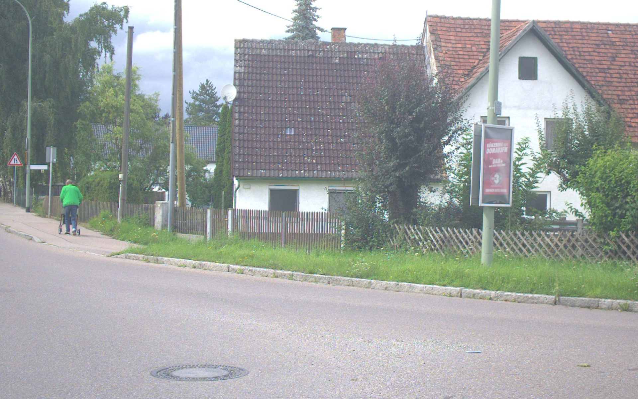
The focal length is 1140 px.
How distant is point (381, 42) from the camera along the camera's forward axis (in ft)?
144

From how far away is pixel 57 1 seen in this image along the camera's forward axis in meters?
69.7

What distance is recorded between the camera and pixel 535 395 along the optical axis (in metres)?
8.29

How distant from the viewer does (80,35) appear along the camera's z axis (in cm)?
6801

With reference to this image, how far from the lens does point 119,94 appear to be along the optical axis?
65180 mm

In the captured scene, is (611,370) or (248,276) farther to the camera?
(248,276)

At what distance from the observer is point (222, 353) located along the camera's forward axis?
404 inches

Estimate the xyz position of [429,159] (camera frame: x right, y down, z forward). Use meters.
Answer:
(2.48, -0.80, 25.20)

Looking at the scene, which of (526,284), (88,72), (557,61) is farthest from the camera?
(88,72)

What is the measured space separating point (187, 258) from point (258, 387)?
12.4 m

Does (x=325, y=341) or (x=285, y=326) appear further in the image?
(x=285, y=326)

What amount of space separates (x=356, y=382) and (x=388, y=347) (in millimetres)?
1758

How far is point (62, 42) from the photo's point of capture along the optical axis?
223ft

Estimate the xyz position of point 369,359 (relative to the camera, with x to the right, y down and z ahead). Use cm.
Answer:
(45, 141, 985)

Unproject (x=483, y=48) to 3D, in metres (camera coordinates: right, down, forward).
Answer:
(6.26, -5.46, 42.72)

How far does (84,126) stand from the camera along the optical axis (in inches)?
2808

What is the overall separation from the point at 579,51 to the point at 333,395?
1444 inches

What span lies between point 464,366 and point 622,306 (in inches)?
211

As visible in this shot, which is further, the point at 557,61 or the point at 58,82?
the point at 58,82

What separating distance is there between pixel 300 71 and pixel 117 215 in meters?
9.02

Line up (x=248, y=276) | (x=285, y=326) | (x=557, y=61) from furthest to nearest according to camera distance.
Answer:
(x=557, y=61)
(x=248, y=276)
(x=285, y=326)

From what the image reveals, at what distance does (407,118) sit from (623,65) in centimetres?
2039

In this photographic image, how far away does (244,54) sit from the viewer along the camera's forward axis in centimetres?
4252
